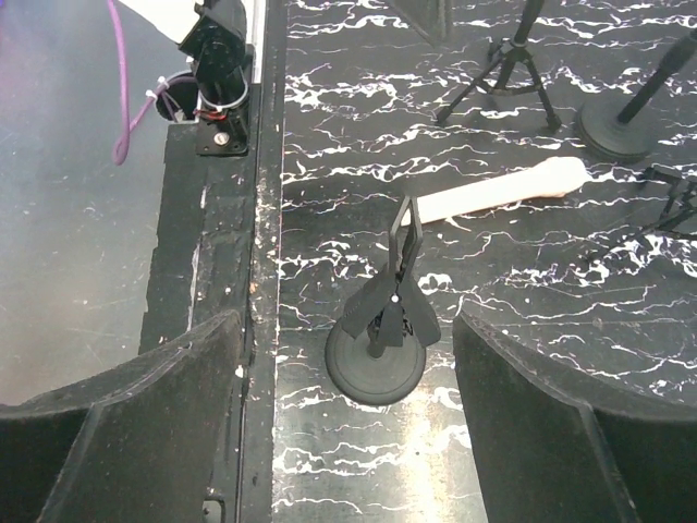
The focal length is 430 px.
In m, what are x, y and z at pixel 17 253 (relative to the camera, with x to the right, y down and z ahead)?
(-0.409, -0.016, 0.522)

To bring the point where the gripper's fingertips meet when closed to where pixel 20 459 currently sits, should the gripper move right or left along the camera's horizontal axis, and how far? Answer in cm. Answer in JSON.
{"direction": "left", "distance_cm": 3.9}

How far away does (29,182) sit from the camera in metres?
0.559

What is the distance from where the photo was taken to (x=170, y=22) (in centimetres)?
46.1

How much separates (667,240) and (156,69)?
0.738 meters

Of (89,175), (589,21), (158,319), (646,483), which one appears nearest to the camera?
(646,483)

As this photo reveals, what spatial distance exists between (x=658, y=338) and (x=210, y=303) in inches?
20.16

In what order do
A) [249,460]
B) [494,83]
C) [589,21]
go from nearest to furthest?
1. [249,460]
2. [494,83]
3. [589,21]

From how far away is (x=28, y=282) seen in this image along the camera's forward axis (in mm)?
507

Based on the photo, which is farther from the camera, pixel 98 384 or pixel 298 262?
pixel 298 262

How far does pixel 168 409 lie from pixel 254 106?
23.05 inches

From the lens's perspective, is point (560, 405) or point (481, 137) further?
point (481, 137)

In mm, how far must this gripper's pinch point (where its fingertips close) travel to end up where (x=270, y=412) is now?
342

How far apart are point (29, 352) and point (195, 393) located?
0.494m

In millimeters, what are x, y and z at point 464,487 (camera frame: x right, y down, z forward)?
(115, 221, 422)

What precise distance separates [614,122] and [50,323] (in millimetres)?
754

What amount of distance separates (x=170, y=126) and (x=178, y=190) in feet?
0.345

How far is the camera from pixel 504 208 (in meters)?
0.539

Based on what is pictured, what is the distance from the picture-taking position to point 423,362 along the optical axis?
0.465 meters

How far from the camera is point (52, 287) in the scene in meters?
0.505

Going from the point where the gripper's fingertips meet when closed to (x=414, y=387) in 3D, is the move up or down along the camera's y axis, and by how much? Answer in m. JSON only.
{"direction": "down", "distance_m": 0.110}

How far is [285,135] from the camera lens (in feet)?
1.914

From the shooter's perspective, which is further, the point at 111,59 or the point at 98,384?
the point at 111,59

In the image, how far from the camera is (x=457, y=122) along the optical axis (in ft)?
1.932

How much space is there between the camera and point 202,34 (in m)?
0.472

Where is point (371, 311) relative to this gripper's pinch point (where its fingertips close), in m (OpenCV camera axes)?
(0.013, 0.003, 0.068)

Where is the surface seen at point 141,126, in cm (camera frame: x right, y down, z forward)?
(-29.1, -19.4, 59.2)
